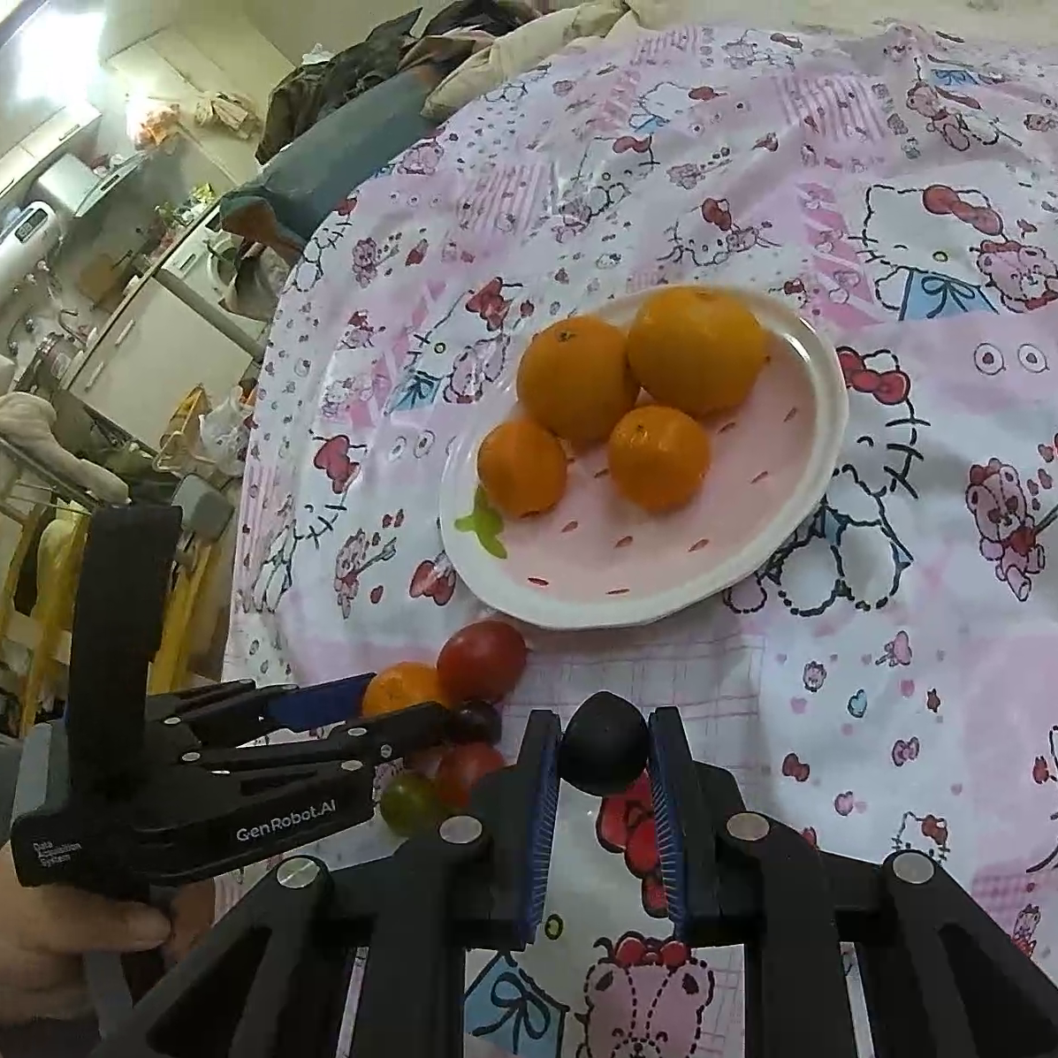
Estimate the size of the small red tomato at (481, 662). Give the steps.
True size ≈ 3.3 cm
Endpoints: (480, 622), (482, 699)
Size in the image = √((482 - 480)² + (699 - 622)²) = 77 px
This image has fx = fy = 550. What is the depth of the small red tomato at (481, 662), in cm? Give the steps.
Distance = focal length · true size / size in the image = 550 · 3.3 / 77 = 23.6 cm
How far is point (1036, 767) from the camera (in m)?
0.121
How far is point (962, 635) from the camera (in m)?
0.156
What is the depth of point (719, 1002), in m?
0.131
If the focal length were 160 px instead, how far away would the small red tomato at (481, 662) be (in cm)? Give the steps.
Distance = focal length · true size / size in the image = 160 · 3.3 / 77 = 6.9 cm
